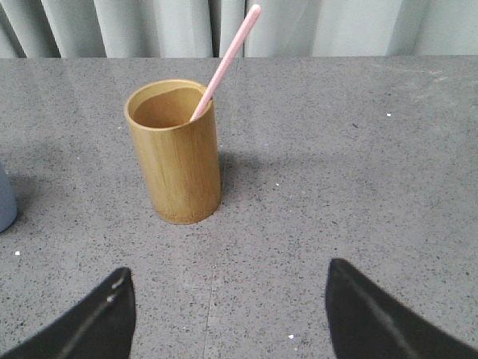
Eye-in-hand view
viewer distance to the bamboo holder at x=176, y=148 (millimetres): 346
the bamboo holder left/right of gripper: left
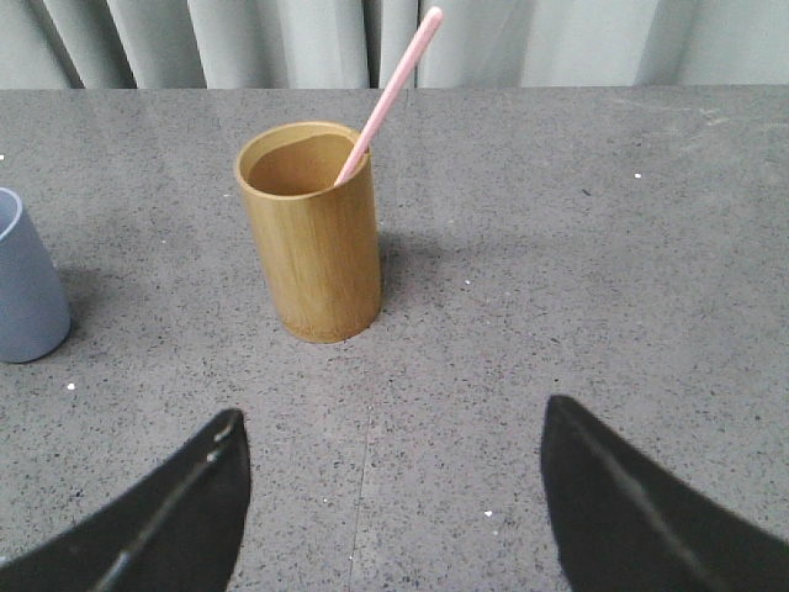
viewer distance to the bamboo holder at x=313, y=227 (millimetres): 347
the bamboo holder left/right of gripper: left
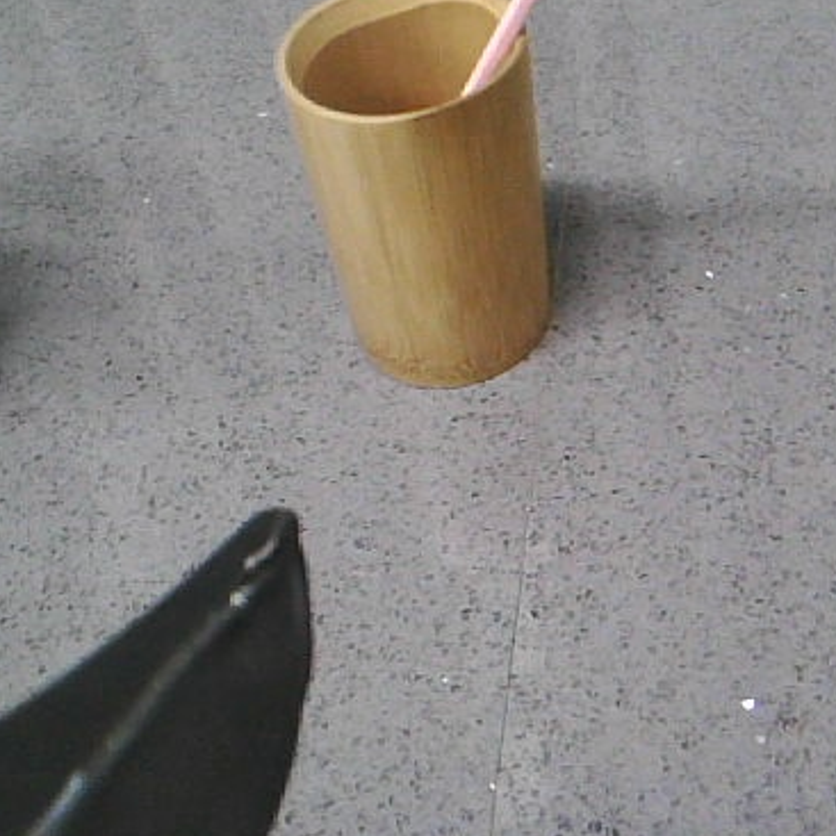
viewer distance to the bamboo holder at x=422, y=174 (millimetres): 346
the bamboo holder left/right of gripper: left
